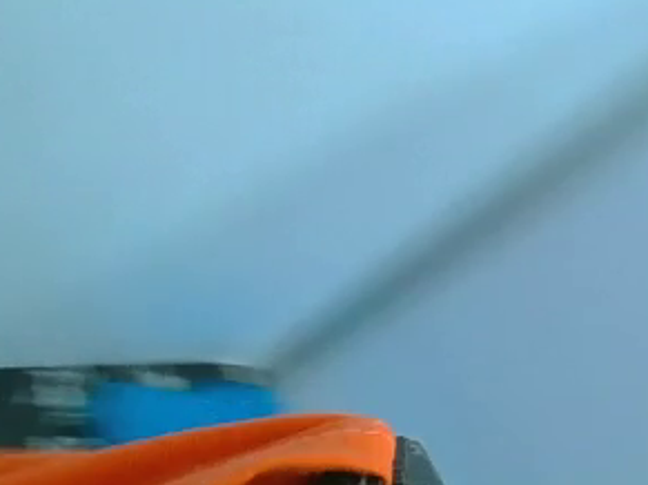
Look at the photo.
What's the 3D distance the surface at (415,259) to the surface at (288,72)?
Answer: 39.0 centimeters
What's the 3D distance the surface at (295,7) to the surface at (393,457)?
Answer: 44.6 centimeters
What's the 3D distance the surface at (604,466) to the surface at (259,199)?
Answer: 41.7 centimeters
Of the surface at (259,199) and the surface at (295,7), which one is farther from the camera?
Answer: The surface at (259,199)
How far into the scene is the surface at (393,457), counting from the camera?
Answer: 12.2 centimeters
